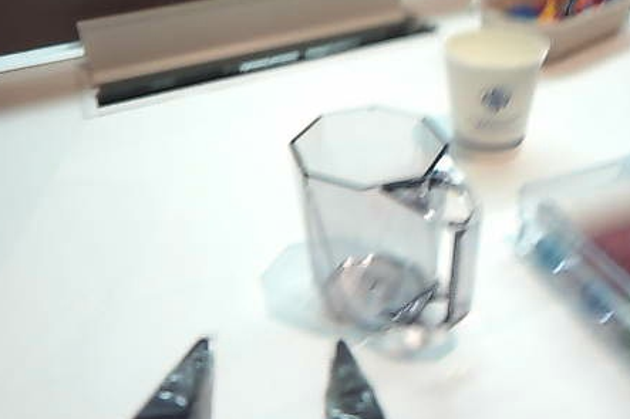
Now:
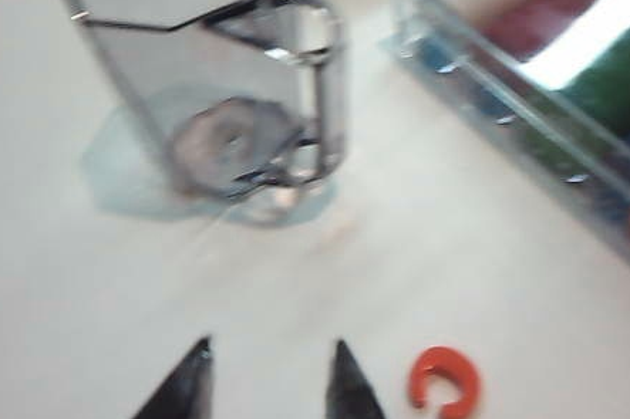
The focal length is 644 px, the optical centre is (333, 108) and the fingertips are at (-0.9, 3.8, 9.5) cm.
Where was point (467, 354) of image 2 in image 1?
out of view
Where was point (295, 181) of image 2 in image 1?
[424, 325]
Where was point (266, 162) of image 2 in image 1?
[404, 306]
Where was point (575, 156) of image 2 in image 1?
out of view
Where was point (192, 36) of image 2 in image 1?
[374, 196]
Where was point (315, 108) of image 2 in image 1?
[448, 269]
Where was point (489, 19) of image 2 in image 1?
[599, 234]
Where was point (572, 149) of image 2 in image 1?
out of view
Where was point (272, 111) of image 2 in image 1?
[410, 271]
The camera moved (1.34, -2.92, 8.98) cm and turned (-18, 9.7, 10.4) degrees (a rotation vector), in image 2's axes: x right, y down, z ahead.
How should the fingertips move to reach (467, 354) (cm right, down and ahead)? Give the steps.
Same point in image 1: out of view, so can't triangulate
Depth by eye ~ 22.3 cm
Right of the camera = (x - centre x) * depth / focal length = (467 - 333) * 22.3 / 644 = 4.6 cm
Down from the camera = (y - centre y) * depth / focal length = (354 - 108) * 22.3 / 644 = 8.5 cm
From the fingertips = (right, down, depth) - fingertips = (4.6, 8.5, 22.3) - (-0.9, 3.8, 9.5) = (5.5, 4.7, 12.8) cm
Between the fingers? no
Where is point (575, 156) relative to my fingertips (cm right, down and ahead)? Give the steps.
Same point in image 1: out of view, so can't triangulate
Depth by eye ~ 24.8 cm
Right of the camera = (x - centre x) * depth / focal length = (575 - 333) * 24.8 / 644 = 9.3 cm
Down from the camera = (y - centre y) * depth / focal length = (156 - 108) * 24.8 / 644 = 1.8 cm
From the fingertips = (right, down, depth) - fingertips = (9.3, 1.8, 24.8) - (-0.9, 3.8, 9.5) = (10.2, -2.0, 15.3) cm
Between the fingers? no
